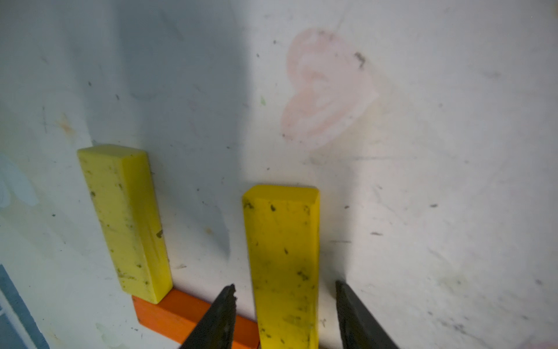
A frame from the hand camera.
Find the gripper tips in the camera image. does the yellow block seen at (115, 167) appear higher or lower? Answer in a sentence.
The yellow block seen at (115, 167) is higher in the camera image.

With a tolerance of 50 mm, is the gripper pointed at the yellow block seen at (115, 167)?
no

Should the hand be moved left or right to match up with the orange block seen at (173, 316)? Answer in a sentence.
With respect to the fingers, the orange block seen at (173, 316) is located on the left.

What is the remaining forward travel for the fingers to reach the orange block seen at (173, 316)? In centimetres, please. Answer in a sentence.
The fingertips would draw level with the orange block seen at (173, 316) after a forward move of 0.9 cm.

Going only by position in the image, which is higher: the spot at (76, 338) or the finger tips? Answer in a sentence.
The finger tips are higher in the image.

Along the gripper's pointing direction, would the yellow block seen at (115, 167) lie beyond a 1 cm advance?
yes

